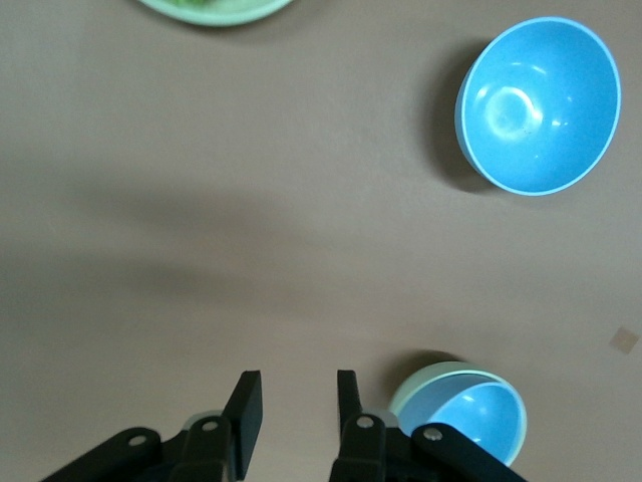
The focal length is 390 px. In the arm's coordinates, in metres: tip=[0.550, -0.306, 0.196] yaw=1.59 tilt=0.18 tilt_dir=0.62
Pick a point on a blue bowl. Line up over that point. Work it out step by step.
Blue bowl: at (540, 97)
Spot straight below the gripper: (290, 261)
Error right in the picture: about 0.225 m
Error up in the picture: about 0.141 m
Picture right, in the arm's axes = (cos(yaw), sin(yaw)) = (cos(1.59), sin(1.59)) = (-0.019, 1.000)
Picture up, in the arm's axes = (-sin(yaw), cos(yaw)) = (-1.000, -0.019)
Move = error right * picture right + error up * picture up = 0.225 * (-0.019, 1.000) + 0.141 * (-1.000, -0.019) = (-0.145, 0.222) m
Goal = tip + move = (0.550, -0.306) + (-0.145, 0.222) = (0.405, -0.084) m
Distance to move = sqrt((-0.145)^2 + 0.222^2) = 0.265 m
Lined up already (within 0.02 m)? 0.265 >= 0.02, so no
